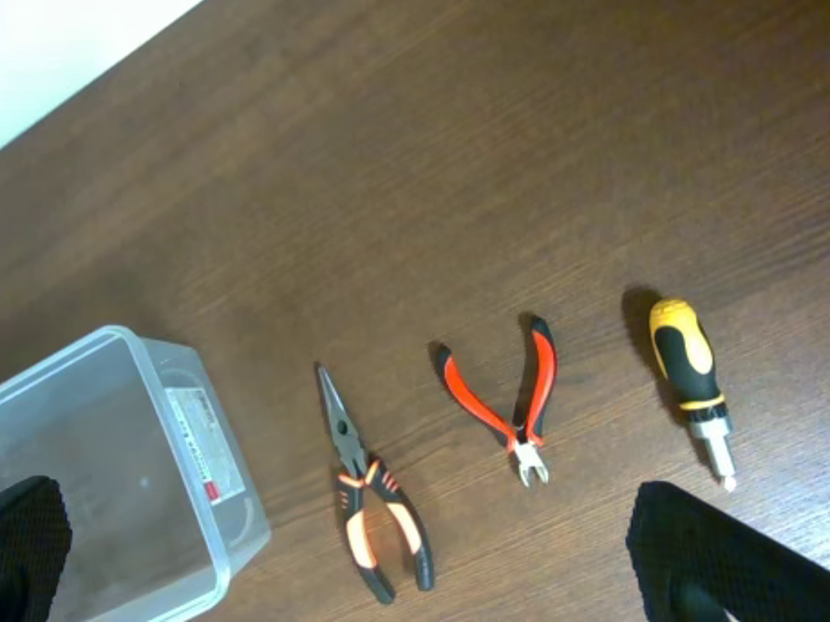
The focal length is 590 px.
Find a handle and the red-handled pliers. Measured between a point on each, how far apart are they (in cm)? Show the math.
Handle: at (680, 340), depth ≈ 35.1 cm
Red-handled pliers: at (523, 442), depth ≈ 38.9 cm
Gap across the image ≈ 10.9 cm
Depth gap = 38.9 - 35.1 = 3.8 cm
Straight-line distance = √(gap across the image² + depth gap²) = √(10.9² + 3.8²) = 11.5 cm
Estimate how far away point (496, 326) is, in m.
0.409
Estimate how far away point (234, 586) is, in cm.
43.8
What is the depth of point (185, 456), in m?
0.350
